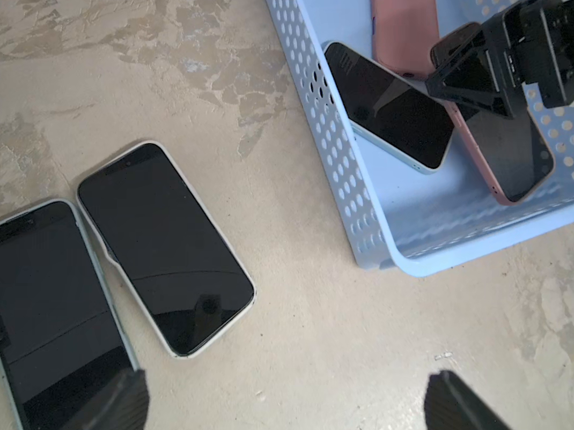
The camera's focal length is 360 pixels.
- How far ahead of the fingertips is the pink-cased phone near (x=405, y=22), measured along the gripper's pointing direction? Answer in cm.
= 34.7
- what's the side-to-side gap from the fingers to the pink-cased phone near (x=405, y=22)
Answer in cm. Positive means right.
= +12.0
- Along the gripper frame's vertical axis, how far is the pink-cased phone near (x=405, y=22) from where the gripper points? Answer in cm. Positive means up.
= +5.9
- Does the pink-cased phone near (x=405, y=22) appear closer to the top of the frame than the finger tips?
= yes
